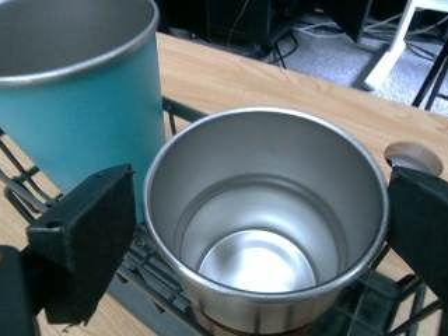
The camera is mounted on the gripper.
Query: From the point at [116, 34], how far is the teal cup @ [65, 90]?
A) 0.9 in B) 2.8 in C) 1.6 in
Result: B
Query: When you look at this picture and think about how far things are from the camera, which would you say is nearer, the point at [164, 49] or the steel cup @ [266, 210]?
A) the point at [164, 49] B) the steel cup @ [266, 210]
Result: B
Query: Depth of the teal cup @ [65, 90] from the viewer?
A) 4.0 in B) 8.7 in C) 18.9 in
Result: A
